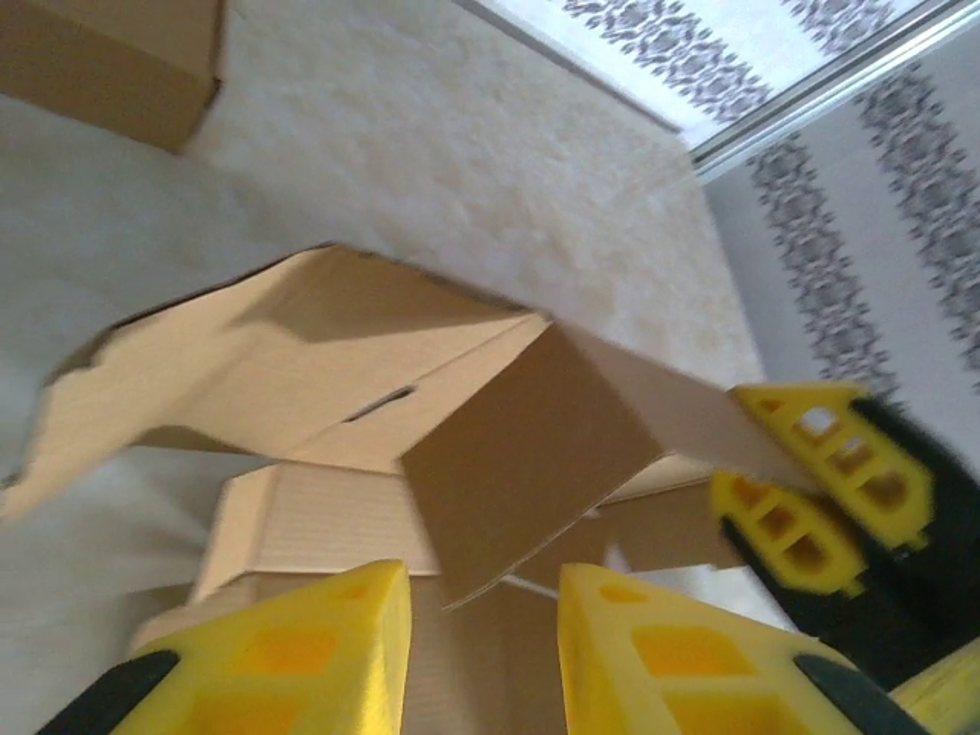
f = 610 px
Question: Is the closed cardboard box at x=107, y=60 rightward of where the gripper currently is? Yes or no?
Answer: no

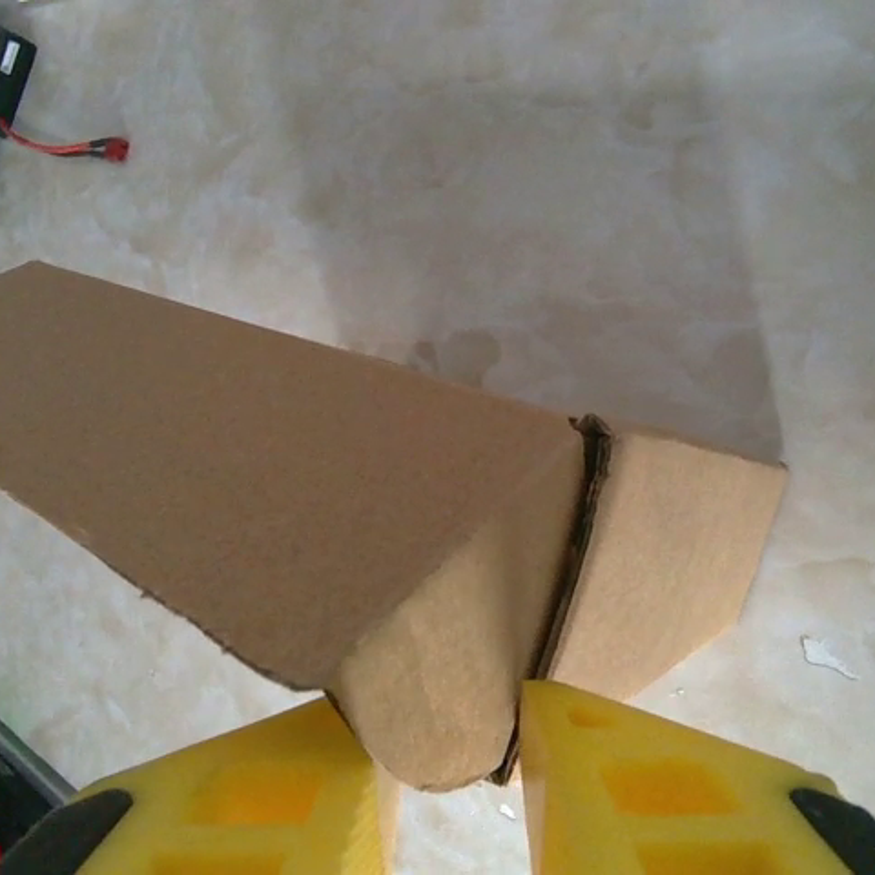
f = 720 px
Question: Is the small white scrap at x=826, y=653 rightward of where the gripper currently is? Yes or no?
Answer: yes

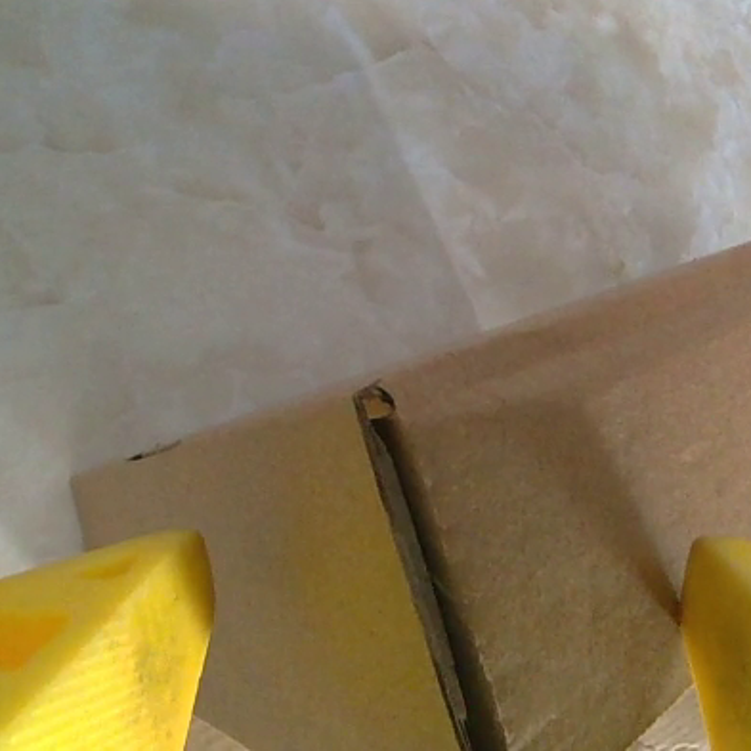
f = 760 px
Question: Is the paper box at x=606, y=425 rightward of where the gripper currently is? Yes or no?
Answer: yes

